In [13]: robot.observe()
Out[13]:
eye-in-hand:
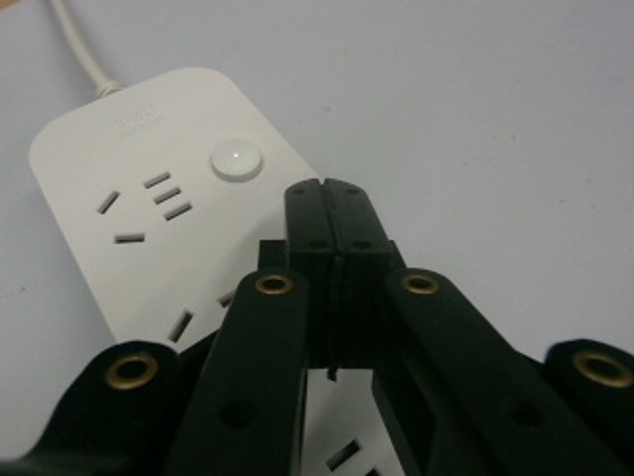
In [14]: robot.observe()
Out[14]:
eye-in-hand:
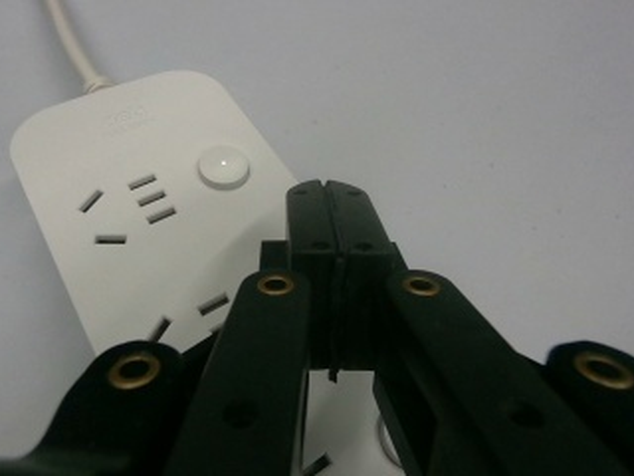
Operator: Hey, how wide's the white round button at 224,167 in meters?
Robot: 0.014 m, roughly.
